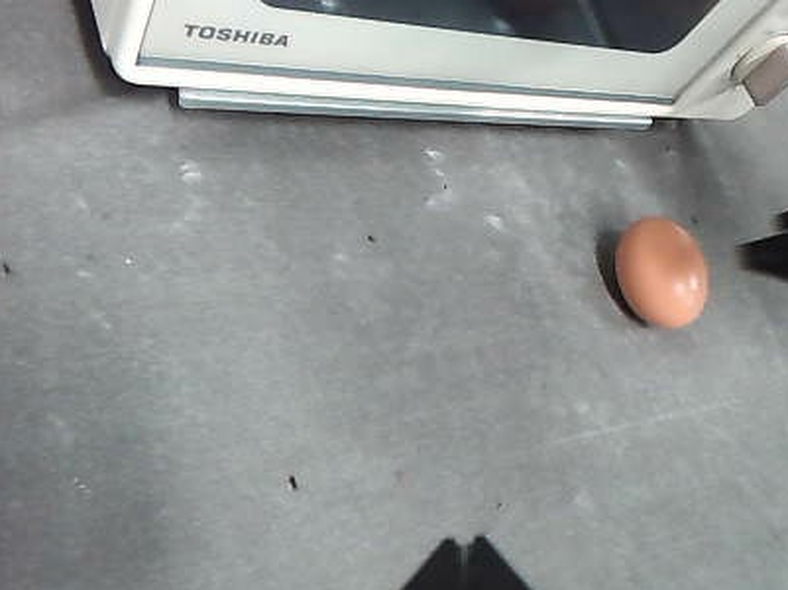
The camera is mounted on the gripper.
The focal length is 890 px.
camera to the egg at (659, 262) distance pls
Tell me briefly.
That's 44.6 centimetres.
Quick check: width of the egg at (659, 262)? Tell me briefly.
It measures about 4.6 centimetres.
